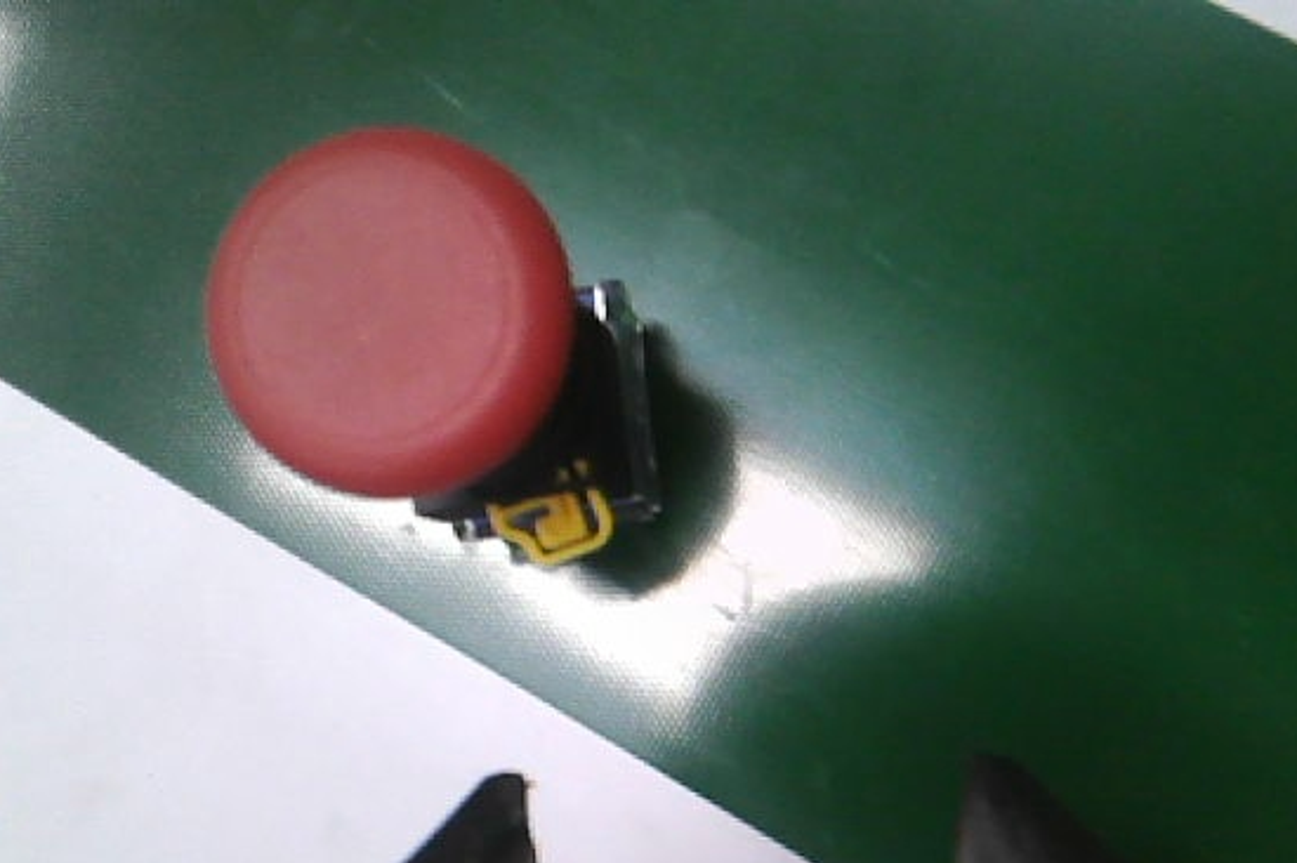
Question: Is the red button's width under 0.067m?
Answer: Yes.

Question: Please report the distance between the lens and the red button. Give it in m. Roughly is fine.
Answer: Relative to the camera, the red button sits at a depth of 0.10m.

